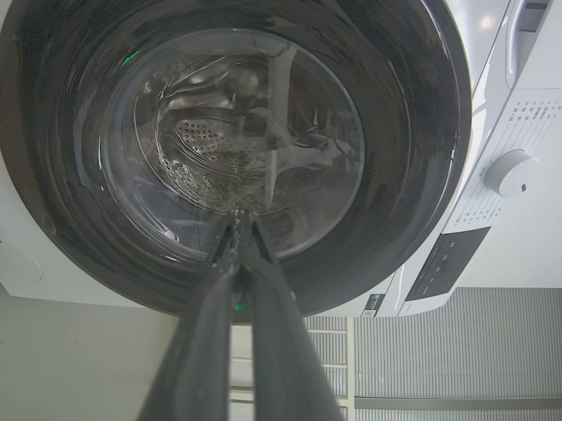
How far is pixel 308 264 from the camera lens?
1.328ft

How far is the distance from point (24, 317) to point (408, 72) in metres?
0.80

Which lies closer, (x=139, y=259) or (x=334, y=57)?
(x=334, y=57)

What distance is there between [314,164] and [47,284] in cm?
52.0

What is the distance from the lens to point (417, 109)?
0.28 meters

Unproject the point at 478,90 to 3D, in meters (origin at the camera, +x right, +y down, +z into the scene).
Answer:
(0.198, -0.121, 0.301)

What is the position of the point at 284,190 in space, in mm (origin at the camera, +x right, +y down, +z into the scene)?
(4, -28, 390)

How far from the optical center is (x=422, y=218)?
1.119 ft

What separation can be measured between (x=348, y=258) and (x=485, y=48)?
0.26 m

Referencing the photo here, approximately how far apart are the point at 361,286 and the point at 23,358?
2.317ft

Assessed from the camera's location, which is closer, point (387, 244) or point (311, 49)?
point (311, 49)

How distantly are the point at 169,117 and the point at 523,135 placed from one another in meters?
0.41

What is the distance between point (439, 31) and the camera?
232 millimetres

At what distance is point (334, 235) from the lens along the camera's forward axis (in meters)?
0.38

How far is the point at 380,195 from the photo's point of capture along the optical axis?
1.112ft

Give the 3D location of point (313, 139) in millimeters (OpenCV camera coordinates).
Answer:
(37, -83, 339)

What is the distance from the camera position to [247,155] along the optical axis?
0.36 metres

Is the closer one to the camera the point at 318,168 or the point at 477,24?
the point at 477,24

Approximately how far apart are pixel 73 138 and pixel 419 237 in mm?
414

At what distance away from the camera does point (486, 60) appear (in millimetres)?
285

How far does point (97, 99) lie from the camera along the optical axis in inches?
10.86
